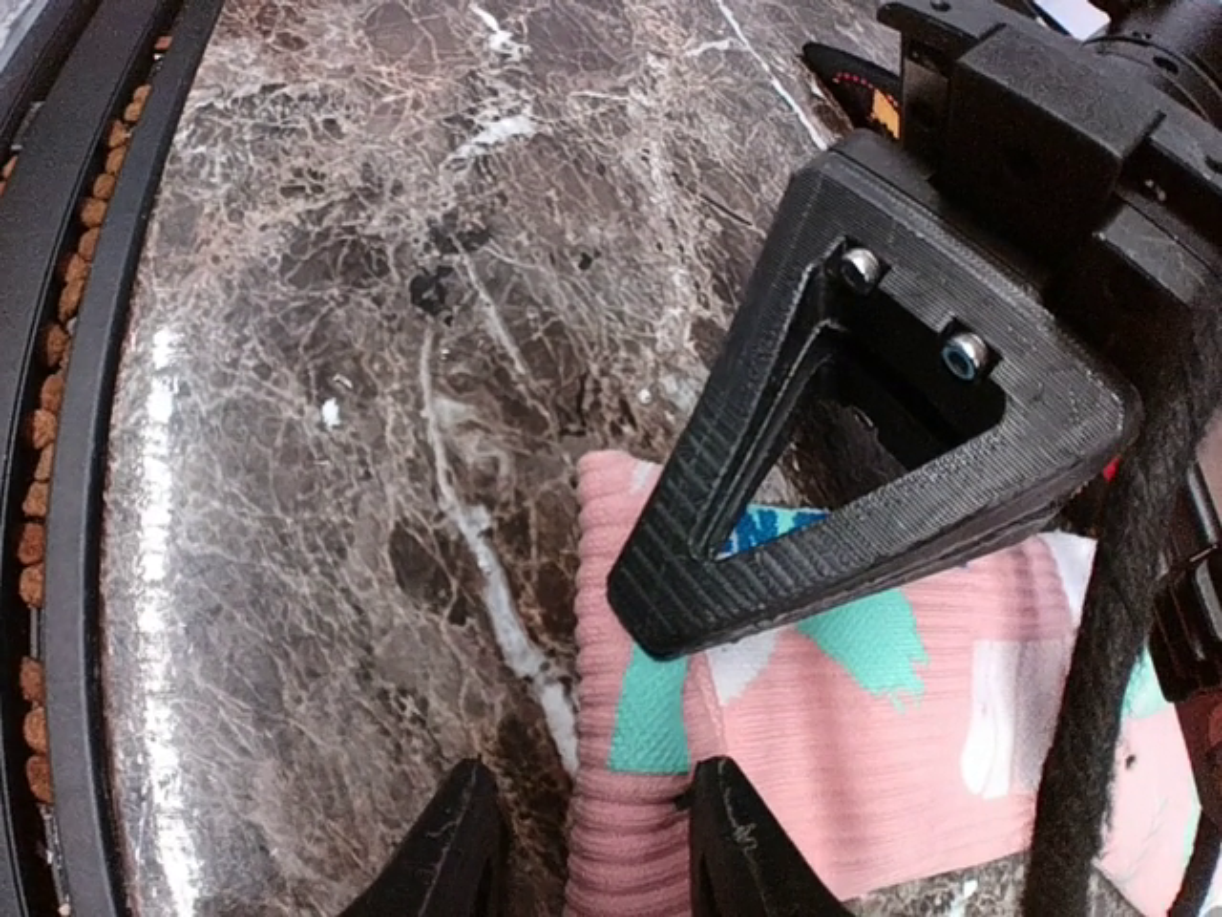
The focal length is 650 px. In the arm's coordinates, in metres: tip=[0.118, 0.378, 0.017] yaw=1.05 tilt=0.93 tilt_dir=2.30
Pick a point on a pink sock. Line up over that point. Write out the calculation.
Pink sock: at (888, 721)
Going straight down, the gripper lands at: (595, 791)
Error right in the image ≈ 0.062 m
Error up in the image ≈ 0.008 m
Image right, in the arm's axes = (cos(yaw), sin(yaw)) = (cos(1.05), sin(1.05)) = (0.498, 0.867)
Image up, in the arm's axes = (-sin(yaw), cos(yaw)) = (-0.867, 0.498)
Move = error right * image right + error up * image up = 0.062 * (0.498, 0.867) + 0.008 * (-0.867, 0.498) = (0.024, 0.058) m
Goal = tip + move = (0.118, 0.378) + (0.024, 0.058) = (0.142, 0.436) m
Length of the move = sqrt(0.024^2 + 0.058^2) = 0.063 m
Already lined up (within 0.02 m)? 0.063 >= 0.02, so no
